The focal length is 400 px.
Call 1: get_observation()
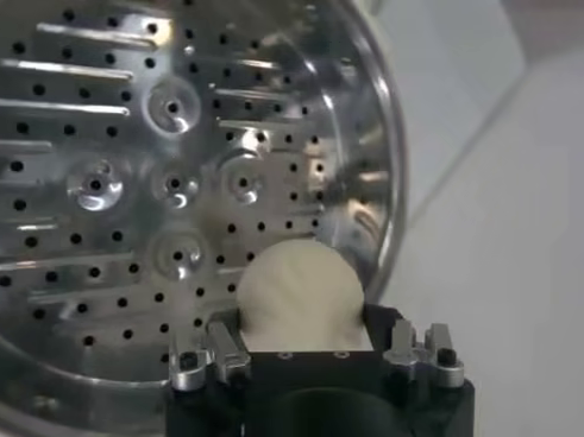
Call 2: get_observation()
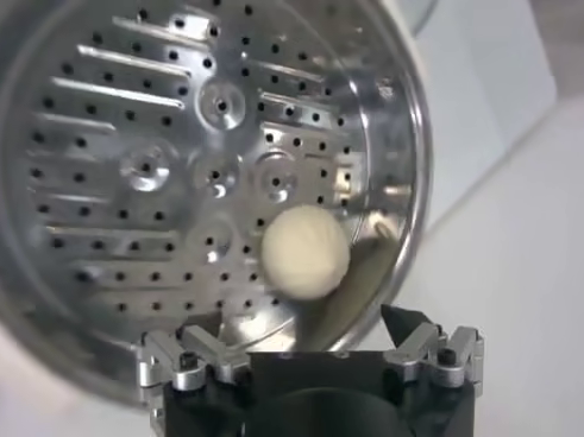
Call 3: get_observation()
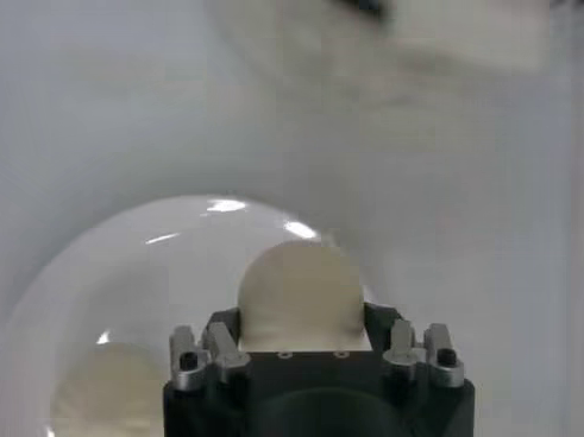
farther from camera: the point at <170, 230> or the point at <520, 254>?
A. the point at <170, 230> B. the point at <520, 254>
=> B. the point at <520, 254>
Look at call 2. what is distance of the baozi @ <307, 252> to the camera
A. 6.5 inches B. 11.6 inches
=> B. 11.6 inches
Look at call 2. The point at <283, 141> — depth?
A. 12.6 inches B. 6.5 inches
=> A. 12.6 inches
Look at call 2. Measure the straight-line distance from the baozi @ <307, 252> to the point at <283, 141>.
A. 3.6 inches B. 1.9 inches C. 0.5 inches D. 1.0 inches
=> A. 3.6 inches
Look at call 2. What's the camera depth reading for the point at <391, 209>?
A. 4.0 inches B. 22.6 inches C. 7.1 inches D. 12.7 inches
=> D. 12.7 inches
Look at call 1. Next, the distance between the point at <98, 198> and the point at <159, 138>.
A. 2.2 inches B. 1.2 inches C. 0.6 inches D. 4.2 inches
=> A. 2.2 inches
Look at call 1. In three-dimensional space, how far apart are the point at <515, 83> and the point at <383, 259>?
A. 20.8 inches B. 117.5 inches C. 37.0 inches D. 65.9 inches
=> A. 20.8 inches
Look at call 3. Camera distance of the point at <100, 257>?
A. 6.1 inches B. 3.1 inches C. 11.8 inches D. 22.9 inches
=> C. 11.8 inches
